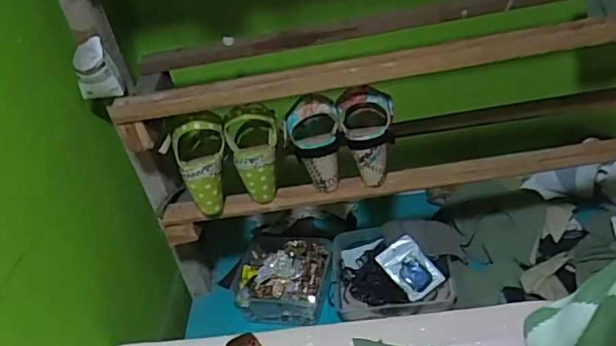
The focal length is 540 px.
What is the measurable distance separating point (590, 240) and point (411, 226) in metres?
0.309

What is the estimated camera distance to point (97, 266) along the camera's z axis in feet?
2.777

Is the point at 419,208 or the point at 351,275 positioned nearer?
the point at 351,275

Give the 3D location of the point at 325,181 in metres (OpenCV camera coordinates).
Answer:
(0.026, 0.013, 0.804)

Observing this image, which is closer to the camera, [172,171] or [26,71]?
[26,71]

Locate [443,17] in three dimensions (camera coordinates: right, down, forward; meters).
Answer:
(0.199, -0.228, 0.797)

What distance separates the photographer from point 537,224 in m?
0.963

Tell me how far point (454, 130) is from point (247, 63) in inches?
15.61

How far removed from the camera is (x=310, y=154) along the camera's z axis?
0.753 meters

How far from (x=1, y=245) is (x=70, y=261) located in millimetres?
219

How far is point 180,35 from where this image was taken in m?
0.921

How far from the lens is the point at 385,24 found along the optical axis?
823 mm

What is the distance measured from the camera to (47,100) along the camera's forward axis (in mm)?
731

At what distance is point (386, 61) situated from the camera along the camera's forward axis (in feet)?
2.295

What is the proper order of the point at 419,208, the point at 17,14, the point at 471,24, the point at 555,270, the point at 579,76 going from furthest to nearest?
the point at 419,208 > the point at 579,76 > the point at 555,270 > the point at 471,24 > the point at 17,14

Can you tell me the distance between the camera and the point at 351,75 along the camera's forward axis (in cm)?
71.1

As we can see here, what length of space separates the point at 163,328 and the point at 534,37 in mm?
743

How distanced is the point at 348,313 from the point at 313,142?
28.4cm

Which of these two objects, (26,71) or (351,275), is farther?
(351,275)

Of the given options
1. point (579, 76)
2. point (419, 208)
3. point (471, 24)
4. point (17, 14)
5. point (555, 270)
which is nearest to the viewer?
point (17, 14)

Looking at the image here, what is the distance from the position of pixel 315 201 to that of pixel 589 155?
1.316 ft

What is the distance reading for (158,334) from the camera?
929mm

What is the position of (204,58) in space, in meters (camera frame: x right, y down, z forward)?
(-0.164, -0.182, 0.859)
